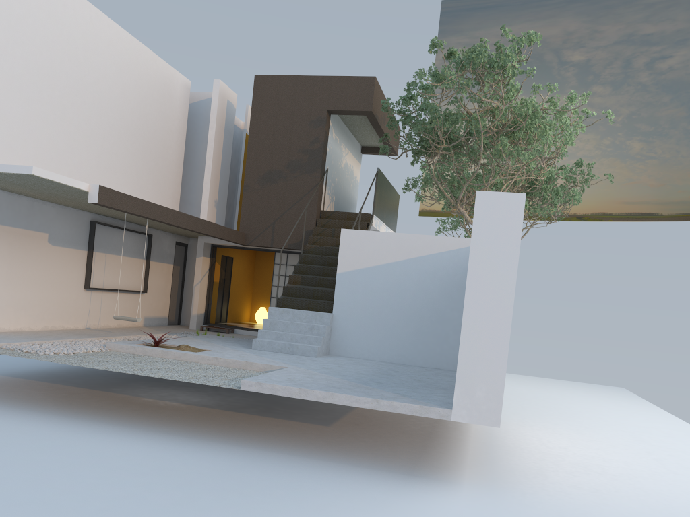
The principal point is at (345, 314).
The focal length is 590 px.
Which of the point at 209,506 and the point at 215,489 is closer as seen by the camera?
the point at 209,506

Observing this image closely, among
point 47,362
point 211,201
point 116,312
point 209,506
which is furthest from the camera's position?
point 211,201

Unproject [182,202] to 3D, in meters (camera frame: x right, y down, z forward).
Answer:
(-4.03, -2.80, 14.81)

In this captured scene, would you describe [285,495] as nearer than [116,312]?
Yes

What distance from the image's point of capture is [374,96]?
1259cm

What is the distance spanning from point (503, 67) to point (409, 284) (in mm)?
3745

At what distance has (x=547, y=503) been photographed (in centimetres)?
575

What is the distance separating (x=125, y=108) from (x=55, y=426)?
743 cm

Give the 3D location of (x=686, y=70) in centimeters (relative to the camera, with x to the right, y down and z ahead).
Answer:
(1143, -818, 1989)

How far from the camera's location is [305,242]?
1288cm

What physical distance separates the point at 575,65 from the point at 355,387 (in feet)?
66.0

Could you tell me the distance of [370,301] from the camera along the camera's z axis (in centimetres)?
1037

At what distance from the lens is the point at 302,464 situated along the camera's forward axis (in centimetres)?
623

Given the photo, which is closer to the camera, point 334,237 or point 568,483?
point 568,483

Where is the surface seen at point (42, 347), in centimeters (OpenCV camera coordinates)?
(-415, 45, 817)

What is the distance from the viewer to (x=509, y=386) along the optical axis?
49.6 ft

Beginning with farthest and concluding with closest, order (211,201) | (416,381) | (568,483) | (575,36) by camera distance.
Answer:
(575,36) → (211,201) → (416,381) → (568,483)

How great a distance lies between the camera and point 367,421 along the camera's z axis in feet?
29.0

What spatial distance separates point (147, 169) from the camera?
12714 mm

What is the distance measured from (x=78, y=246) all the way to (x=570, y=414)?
9.77 meters

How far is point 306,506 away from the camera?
16.4 ft

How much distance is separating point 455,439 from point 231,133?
9823mm

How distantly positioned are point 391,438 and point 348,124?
29.2 feet
